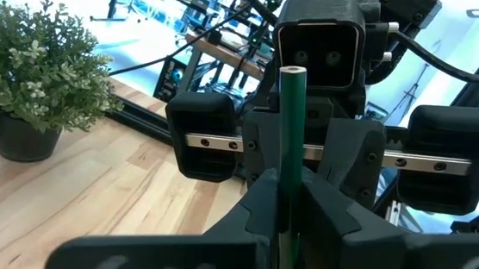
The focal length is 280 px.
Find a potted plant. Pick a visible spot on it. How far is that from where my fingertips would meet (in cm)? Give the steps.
Where the fingertips would meet: pixel (285, 180), depth ≈ 11.0 cm
Potted plant: pixel (46, 88), depth ≈ 32.7 cm
Ahead = object depth - fingertip depth = 32.7 - 11.0 = 21.7 cm
Right of the fingertips ≈ -26.1 cm
Down from the fingertips ≈ -7.1 cm
Total distance = √(ahead² + right² + down²) = √(21.7² + (-26.1)² + (-7.1)²) = 34.7 cm
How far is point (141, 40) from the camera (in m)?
3.679
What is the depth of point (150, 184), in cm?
48.1
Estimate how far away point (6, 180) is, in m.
0.365
